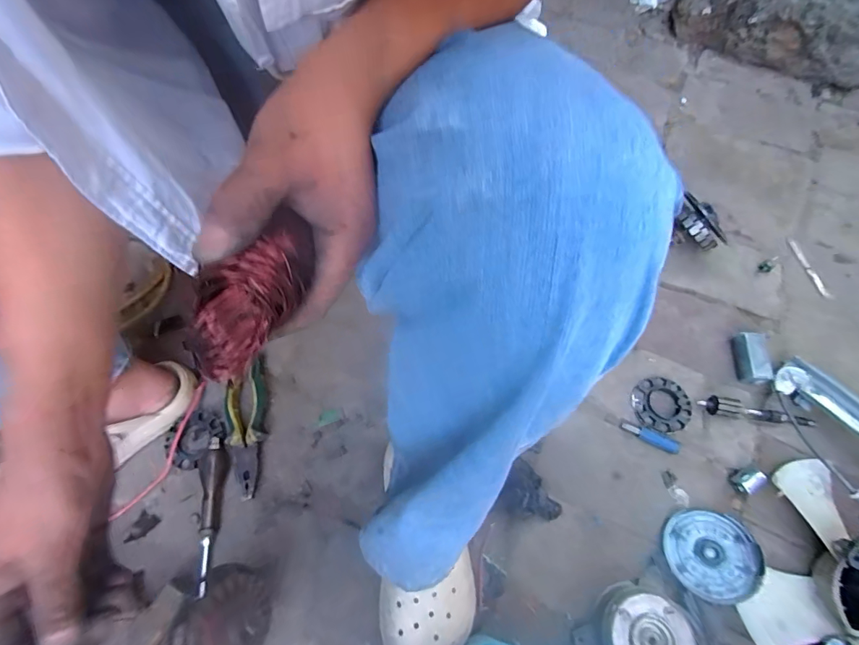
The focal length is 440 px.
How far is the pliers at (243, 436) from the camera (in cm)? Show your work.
Edge pixels: (256, 357), (246, 500)
Actual size parallel to the image plane: about 19.1 cm
Size in the image = sqrt((256 - 246)^2 + (500 - 357)^2) = 143 px
Depth = focal length * actual size / size in the image = 440 * 19.1 / 143 = 58.8 cm
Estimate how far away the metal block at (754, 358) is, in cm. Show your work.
Edge pixels: (751, 332), (751, 384)
Actual size parallel to the image plane: about 7.1 cm
Size in the image = 384 - 332 = 52 px
Depth = focal length * actual size / size in the image = 440 * 7.1 / 52 = 60.1 cm
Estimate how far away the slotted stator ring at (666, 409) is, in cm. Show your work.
Edge pixels: (630, 405), (692, 405)
Actual size parallel to the image plane: about 8.3 cm
Size in the image = 692 - 630 = 62 px
Depth = focal length * actual size / size in the image = 440 * 8.3 / 62 = 58.9 cm
